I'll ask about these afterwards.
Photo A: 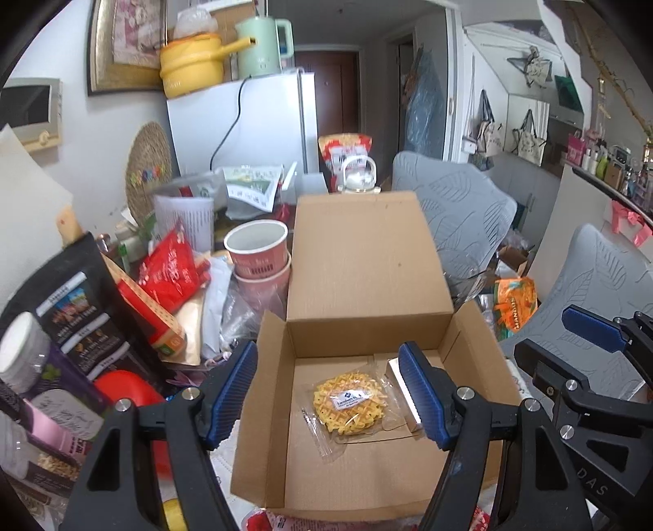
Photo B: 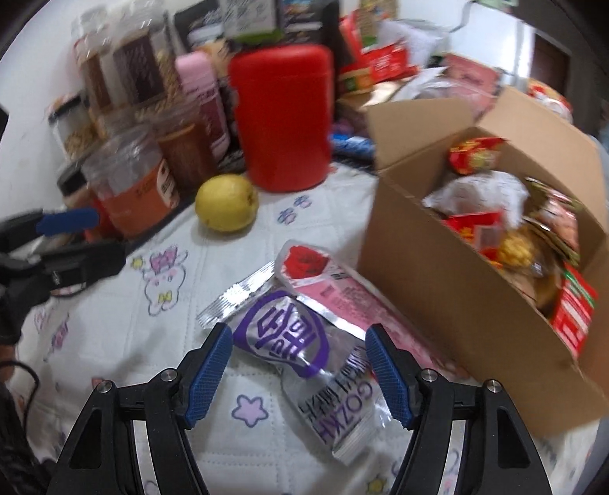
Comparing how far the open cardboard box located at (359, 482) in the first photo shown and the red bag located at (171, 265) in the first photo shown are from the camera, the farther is the red bag.
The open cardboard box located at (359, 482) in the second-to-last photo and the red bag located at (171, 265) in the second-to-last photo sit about 41.7 centimetres from each other.
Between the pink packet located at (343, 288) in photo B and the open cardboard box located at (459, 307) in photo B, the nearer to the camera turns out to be the open cardboard box.
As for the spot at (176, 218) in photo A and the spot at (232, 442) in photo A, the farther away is the spot at (176, 218) in photo A.
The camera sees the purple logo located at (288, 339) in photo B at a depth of 11.4 centimetres.
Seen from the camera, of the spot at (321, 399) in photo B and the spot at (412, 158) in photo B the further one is the spot at (412, 158) in photo B.
